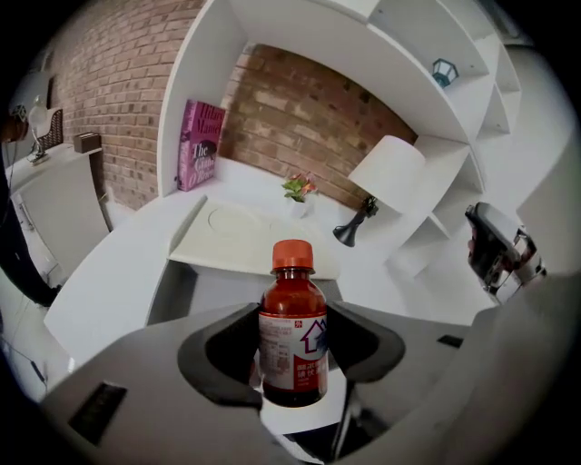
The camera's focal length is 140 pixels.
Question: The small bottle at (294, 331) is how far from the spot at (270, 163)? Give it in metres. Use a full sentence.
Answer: distance from the spot at (270, 163) to the small bottle at (294, 331) is roughly 0.563 m

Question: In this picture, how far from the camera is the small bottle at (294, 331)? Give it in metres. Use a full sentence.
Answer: In camera coordinates, the small bottle at (294, 331) has a depth of 0.067 m.

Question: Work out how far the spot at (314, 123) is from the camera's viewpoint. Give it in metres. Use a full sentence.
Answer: The camera sees the spot at (314, 123) at a depth of 0.425 m.

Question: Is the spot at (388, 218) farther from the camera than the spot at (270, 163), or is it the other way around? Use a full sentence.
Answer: Checking the spot at (388, 218) against the spot at (270, 163), the farther from the camera turns out to be the spot at (270, 163).

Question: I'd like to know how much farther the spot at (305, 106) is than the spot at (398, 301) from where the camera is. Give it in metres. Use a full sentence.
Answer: From the viewpoint, the spot at (305, 106) is farther than the spot at (398, 301) by approximately 0.065 m.

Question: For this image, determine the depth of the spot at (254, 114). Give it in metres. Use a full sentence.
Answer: The depth of the spot at (254, 114) is 0.399 m.

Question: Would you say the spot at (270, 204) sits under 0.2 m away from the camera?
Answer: Nope

